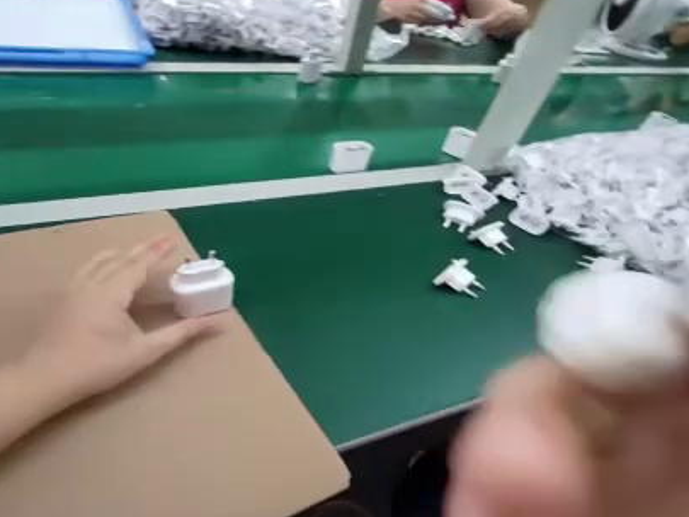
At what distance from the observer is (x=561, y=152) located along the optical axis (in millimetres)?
661

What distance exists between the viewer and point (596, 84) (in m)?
1.51

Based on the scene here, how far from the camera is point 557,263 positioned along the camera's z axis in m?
0.59

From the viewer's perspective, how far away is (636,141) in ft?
2.23

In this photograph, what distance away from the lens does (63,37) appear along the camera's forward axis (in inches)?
33.06

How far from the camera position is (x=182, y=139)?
0.73 meters

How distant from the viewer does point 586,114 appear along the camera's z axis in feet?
5.42

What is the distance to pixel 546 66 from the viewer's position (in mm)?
583
